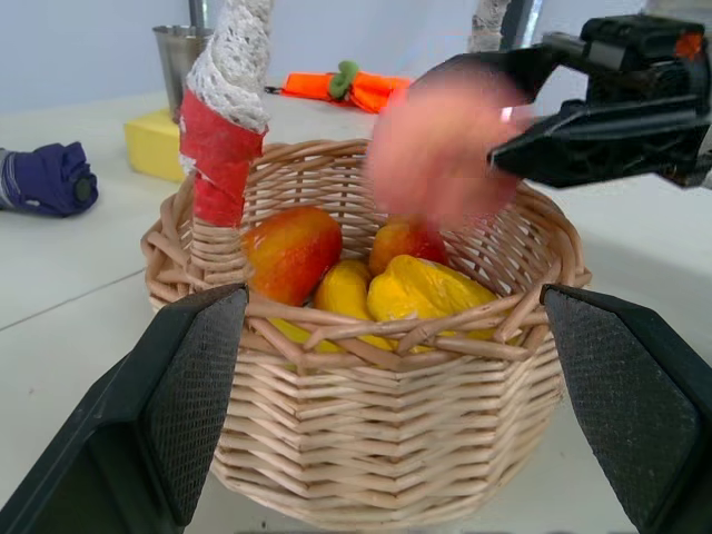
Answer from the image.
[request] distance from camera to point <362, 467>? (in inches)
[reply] Around 6.0 in.
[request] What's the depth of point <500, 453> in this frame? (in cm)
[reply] Around 16.9 cm.
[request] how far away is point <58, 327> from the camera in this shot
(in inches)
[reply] Around 10.1 in.
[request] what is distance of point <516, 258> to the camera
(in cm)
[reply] Around 24.6 cm.
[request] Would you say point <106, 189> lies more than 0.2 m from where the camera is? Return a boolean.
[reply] True
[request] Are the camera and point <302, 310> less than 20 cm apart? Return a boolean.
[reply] True
